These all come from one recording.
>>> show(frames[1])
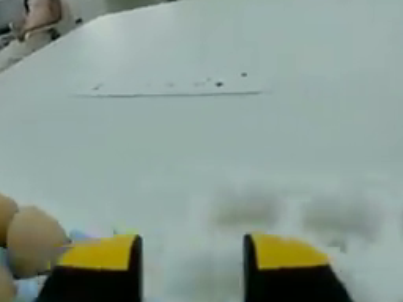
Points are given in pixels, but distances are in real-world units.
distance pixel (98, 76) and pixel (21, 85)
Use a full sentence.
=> Measured point to point, pixel (98, 76) and pixel (21, 85) are 21.4 cm apart.
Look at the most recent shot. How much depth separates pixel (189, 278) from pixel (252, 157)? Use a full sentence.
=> The camera's distance to pixel (252, 157) is greater than its distance to pixel (189, 278) by 11.5 cm.
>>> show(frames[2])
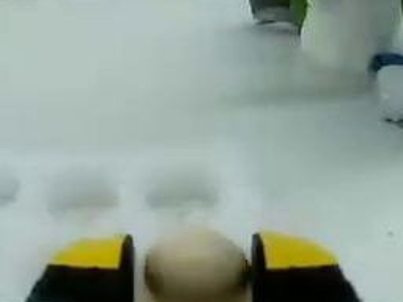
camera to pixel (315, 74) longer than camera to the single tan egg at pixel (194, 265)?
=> Yes
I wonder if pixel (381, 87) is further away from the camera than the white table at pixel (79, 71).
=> No
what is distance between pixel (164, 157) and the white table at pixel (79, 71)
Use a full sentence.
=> A straight line from pixel (164, 157) to the white table at pixel (79, 71) would be 22.2 cm long.
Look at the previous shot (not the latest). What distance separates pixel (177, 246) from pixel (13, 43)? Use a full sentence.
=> The vector from pixel (177, 246) to pixel (13, 43) has a length of 237.5 cm.
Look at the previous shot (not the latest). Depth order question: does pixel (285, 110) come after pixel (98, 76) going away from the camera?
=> No
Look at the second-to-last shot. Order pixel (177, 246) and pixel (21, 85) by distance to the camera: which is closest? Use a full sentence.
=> Between pixel (177, 246) and pixel (21, 85), the one closer to the camera is pixel (177, 246).
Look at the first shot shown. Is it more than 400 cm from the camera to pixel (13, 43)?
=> No
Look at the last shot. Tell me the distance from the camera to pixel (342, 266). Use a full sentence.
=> The photo places pixel (342, 266) at a depth of 16.0 cm.
